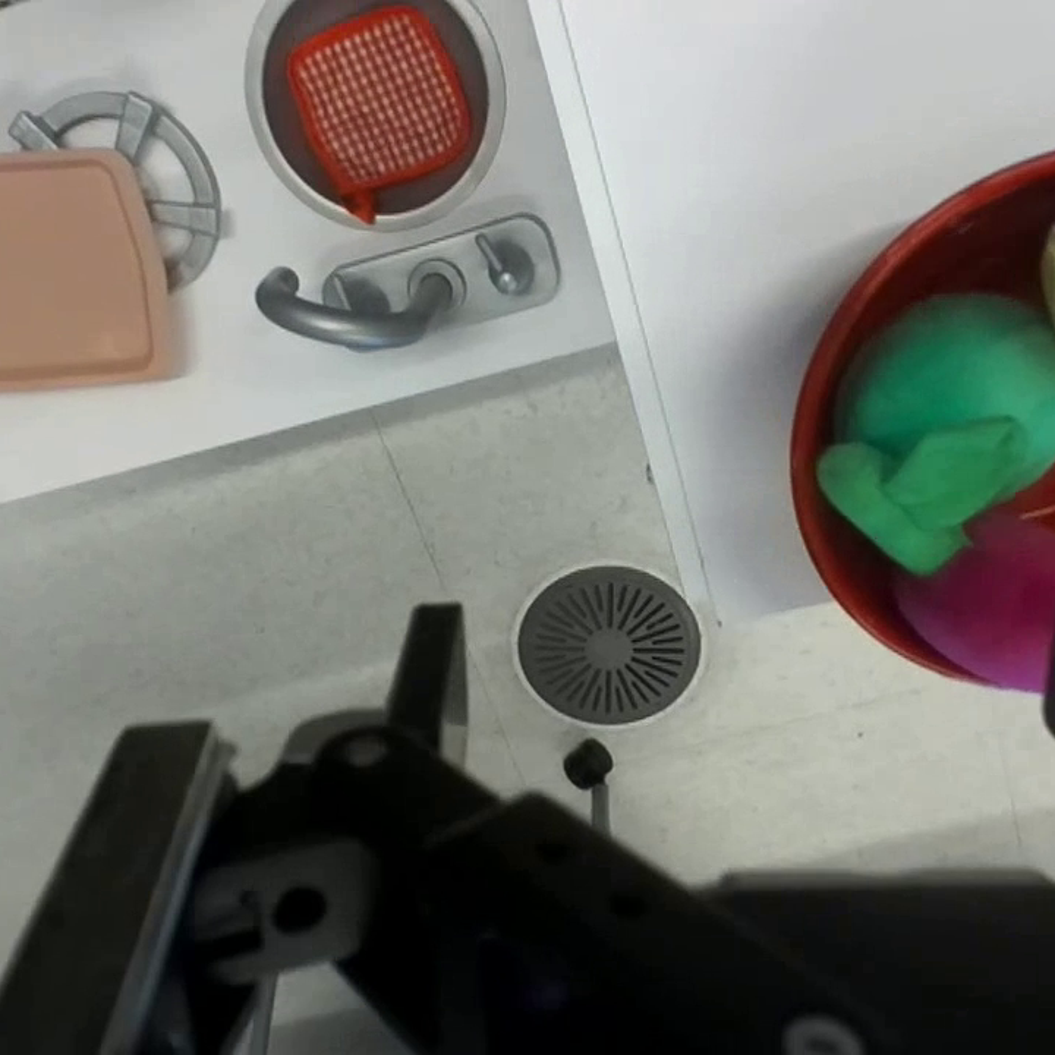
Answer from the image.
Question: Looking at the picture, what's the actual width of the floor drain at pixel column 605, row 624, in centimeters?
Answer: Approx. 23.1 centimeters

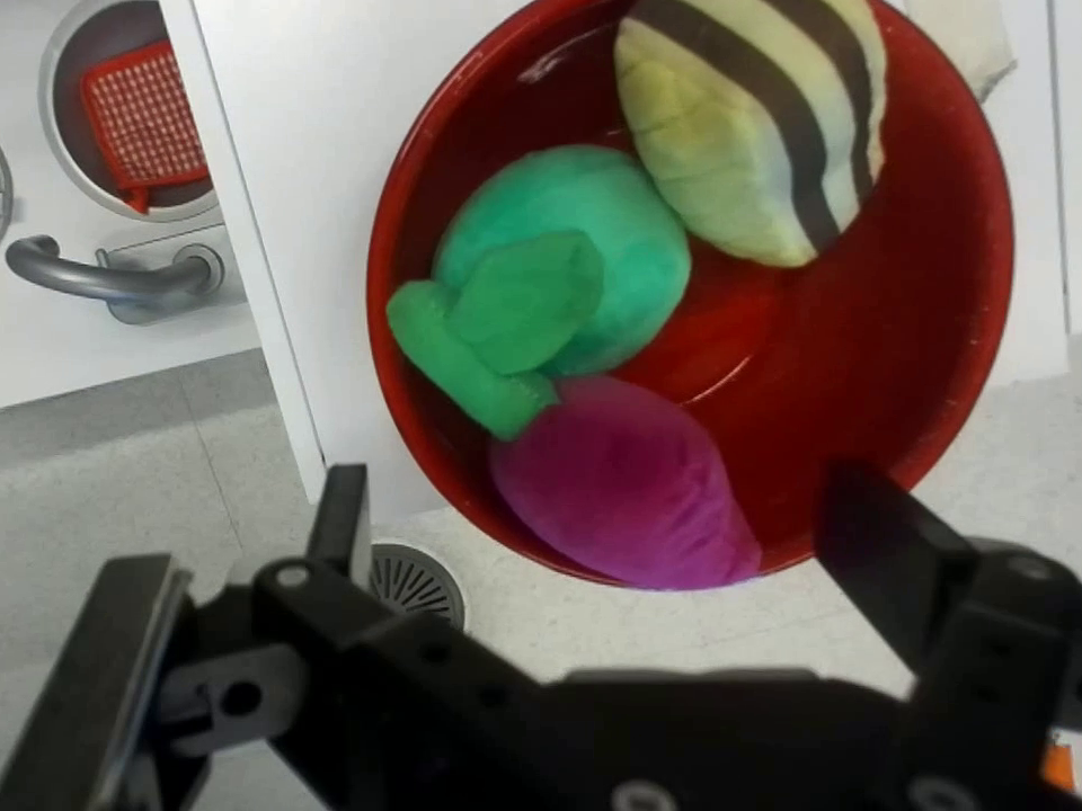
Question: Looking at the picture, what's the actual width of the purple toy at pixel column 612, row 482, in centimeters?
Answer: Approx. 4.5 centimeters

